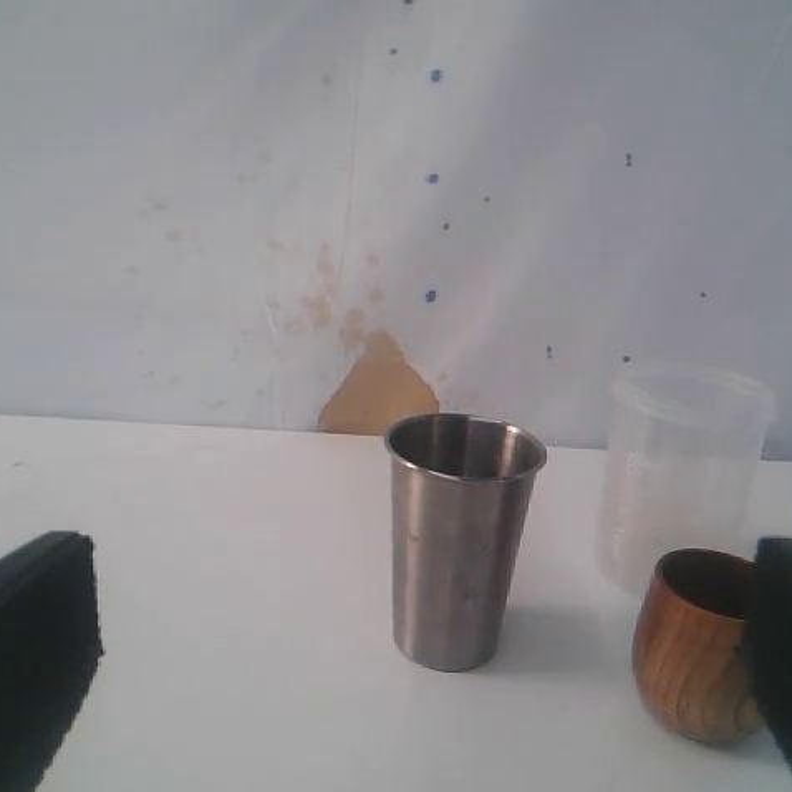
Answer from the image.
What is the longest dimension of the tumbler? 14.1cm
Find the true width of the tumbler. 6.8cm
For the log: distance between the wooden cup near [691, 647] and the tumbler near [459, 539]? 12.0cm
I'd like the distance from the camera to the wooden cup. 39.1cm
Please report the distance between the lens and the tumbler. 41.2cm
